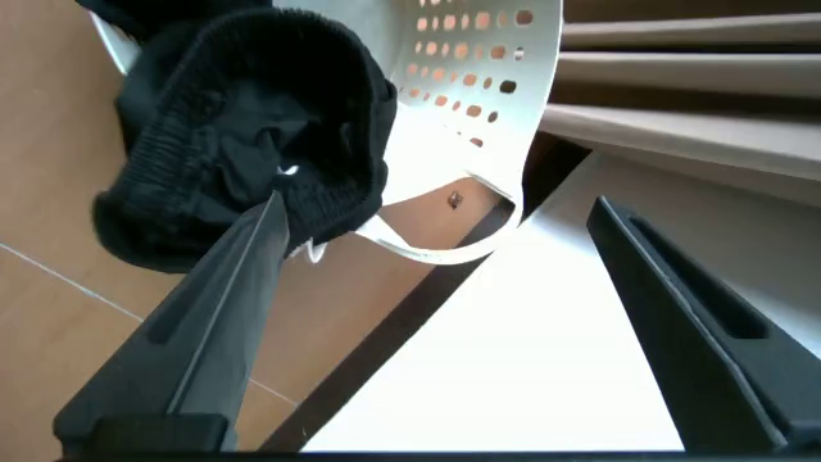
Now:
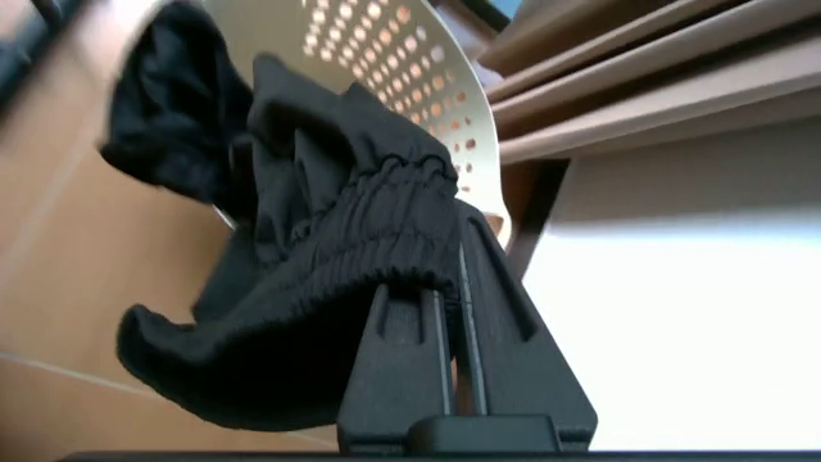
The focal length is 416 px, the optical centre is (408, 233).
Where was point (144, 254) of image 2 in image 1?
[58, 77]
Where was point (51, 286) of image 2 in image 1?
out of view
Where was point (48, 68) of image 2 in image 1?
out of view
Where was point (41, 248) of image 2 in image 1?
out of view
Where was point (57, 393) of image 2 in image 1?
out of view
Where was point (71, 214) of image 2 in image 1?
out of view
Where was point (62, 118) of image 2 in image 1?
out of view
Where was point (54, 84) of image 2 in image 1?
out of view
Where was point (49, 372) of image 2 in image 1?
out of view
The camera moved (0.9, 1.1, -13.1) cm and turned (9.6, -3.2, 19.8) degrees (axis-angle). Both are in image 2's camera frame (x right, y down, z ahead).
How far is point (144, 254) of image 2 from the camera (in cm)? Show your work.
Match in image 1: (58, 77)
Lens distortion: small
Corrected for the turn = (58, 77) rotated by (-9.6, 3.2, -19.8) degrees = (85, 269)
Parallax in x = 85 − 144 = -59 px
Pixels from centre = 85 − 408 = -323 px
Depth = (focal length × move right − pixels from centre × move ahead) / parallax = (416 × 0.9 − (-323) × (-13.1)) / (-59) = (374.4 − 4231.3) / (-59) = -3856.9 / (-59) = 65.4 cm
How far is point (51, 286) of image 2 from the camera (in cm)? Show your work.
Match in image 1: out of view, so can't triangulate
Estimated depth ≈ 58.9 cm
